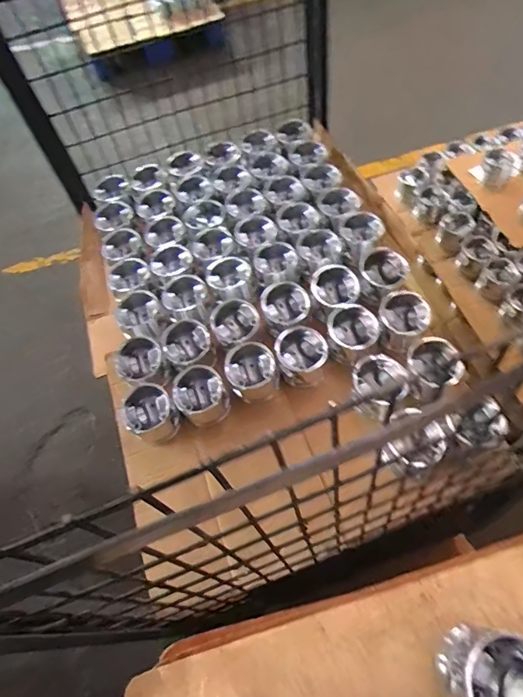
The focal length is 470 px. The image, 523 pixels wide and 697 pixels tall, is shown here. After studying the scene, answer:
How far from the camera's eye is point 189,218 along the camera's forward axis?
1.104m

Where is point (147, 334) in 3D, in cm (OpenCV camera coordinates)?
(-22.3, -2.7, 91.5)

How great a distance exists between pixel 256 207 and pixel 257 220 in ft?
0.286

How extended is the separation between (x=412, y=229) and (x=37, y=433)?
4.580 ft

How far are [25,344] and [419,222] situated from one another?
144.9cm

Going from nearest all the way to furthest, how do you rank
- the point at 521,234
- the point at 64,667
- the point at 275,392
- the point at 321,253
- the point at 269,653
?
1. the point at 269,653
2. the point at 275,392
3. the point at 321,253
4. the point at 64,667
5. the point at 521,234

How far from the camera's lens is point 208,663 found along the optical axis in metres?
0.566

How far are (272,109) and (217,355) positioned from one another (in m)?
0.690

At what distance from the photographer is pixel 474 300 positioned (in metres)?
1.410

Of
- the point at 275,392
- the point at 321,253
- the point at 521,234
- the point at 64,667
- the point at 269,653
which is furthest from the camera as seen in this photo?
the point at 521,234

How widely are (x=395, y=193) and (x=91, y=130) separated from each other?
3.285 ft

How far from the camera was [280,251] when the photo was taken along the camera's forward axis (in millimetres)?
1008

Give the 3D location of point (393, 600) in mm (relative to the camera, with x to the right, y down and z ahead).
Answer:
(166, 316, 587)

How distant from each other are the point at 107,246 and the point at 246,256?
0.315 metres

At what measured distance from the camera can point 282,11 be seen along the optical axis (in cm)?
104.5

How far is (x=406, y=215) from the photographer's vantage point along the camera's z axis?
1.543 meters

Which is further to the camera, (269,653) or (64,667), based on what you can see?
(64,667)

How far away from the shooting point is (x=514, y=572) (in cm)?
58.2

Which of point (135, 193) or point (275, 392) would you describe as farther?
point (135, 193)

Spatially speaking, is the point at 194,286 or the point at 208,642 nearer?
the point at 208,642

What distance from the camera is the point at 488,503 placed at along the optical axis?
0.943 metres

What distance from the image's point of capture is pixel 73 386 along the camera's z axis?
166.3 centimetres

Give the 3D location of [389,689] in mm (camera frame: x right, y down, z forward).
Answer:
(149, 398, 545)
